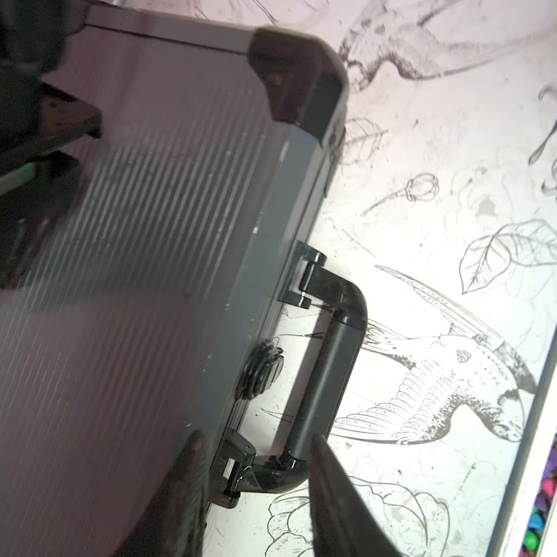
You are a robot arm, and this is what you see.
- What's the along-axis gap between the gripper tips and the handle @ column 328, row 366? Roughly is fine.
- ~9 cm
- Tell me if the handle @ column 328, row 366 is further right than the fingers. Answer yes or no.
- yes
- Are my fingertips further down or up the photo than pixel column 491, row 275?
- down
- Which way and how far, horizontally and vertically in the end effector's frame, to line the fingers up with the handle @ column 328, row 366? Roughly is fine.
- right 5 cm, down 6 cm
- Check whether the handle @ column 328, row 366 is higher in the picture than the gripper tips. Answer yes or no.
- yes
